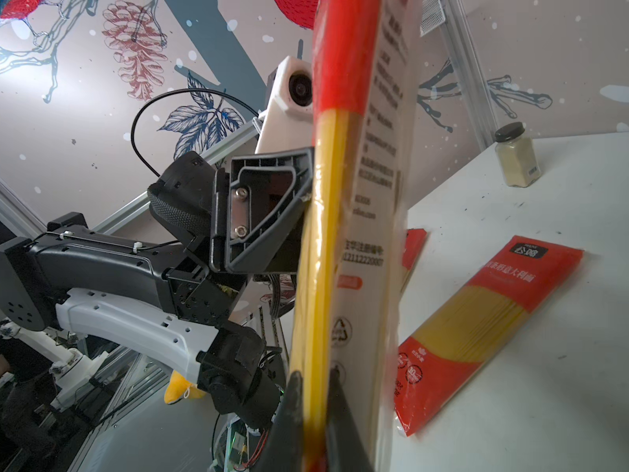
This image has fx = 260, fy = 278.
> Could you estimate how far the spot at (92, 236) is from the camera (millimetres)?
314mm
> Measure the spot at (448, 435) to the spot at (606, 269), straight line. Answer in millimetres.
256mm
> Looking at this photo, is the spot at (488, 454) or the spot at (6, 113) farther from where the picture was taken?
The spot at (6, 113)
